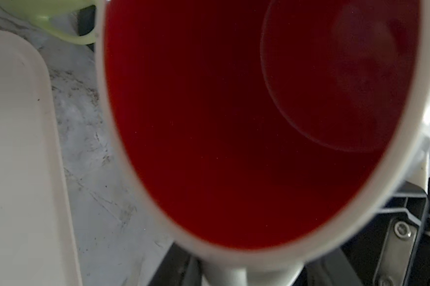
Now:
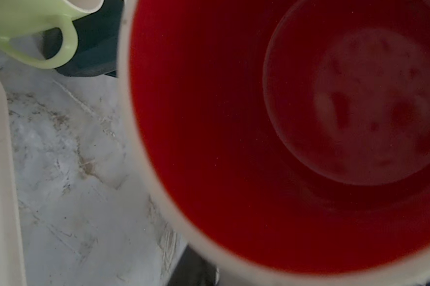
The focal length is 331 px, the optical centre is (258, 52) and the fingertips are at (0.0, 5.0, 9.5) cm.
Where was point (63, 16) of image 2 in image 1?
out of view
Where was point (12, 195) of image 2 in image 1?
[58, 164]
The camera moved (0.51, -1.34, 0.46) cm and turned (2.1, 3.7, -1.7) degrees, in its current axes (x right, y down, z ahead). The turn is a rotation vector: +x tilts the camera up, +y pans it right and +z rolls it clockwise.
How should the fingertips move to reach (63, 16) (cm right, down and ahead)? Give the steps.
In image 1: out of view, so can't triangulate
Depth ≈ 26.9 cm
Right of the camera = (x - centre x) * depth / focal length = (63 - 258) * 26.9 / 331 = -15.8 cm
Down from the camera = (y - centre y) * depth / focal length = (16 - 52) * 26.9 / 331 = -2.9 cm
From the fingertips = (right, down, depth) - fingertips = (-15.8, -2.9, 26.9) - (0.0, 5.0, 9.5) = (-15.8, -7.9, 17.4) cm
Would closing now pinch that exact spot? no
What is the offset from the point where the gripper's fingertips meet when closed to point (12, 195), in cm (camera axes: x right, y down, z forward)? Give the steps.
In image 1: (58, 164)
Lens distortion: small
Without the rotation = (58, 164) rotated by (-2.1, -3.7, 1.7) degrees = (21, 176)
Parallax in y = 176 - 195 = -19 px
Pixels from centre = 176 - 52 = 124 px
Depth = (focal length * move down - pixels from centre * move ahead) / parallax = (331 * (-1.34) - 124 * 0.46) / (-19) = (-443.54 - 57.04) / (-19) = -500.58 / (-19) = 26.3 cm
Right of the camera ≈ -19.6 cm
Down from the camera ≈ 10.7 cm
From the fingertips = (right, down, depth) - fingertips = (-19.6, 10.7, 26.3) - (0.0, 5.0, 9.5) = (-19.6, 5.7, 16.8) cm
Would closing now pinch that exact spot? no
